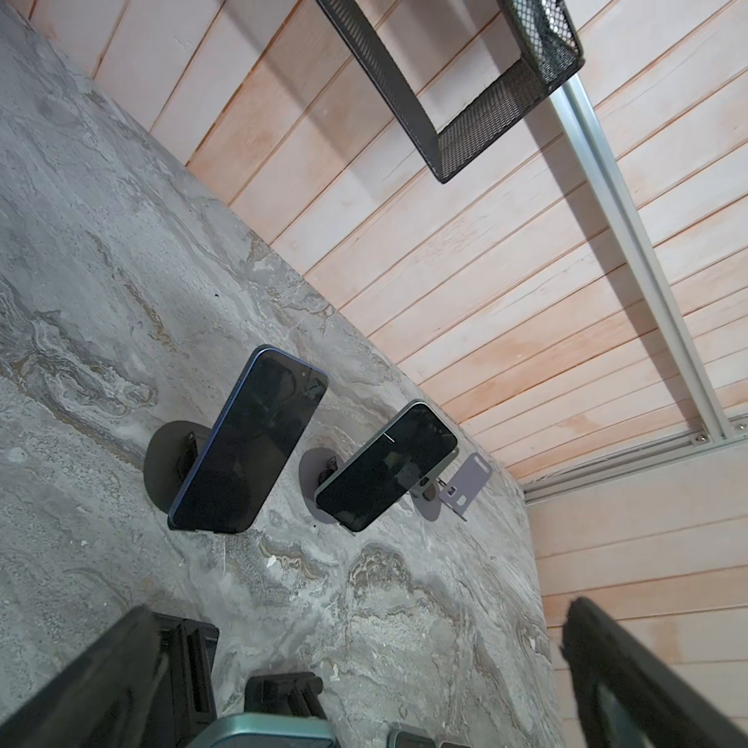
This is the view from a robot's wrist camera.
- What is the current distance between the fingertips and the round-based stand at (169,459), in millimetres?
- 302 millimeters
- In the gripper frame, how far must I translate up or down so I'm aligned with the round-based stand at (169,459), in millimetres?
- down 124 millimeters
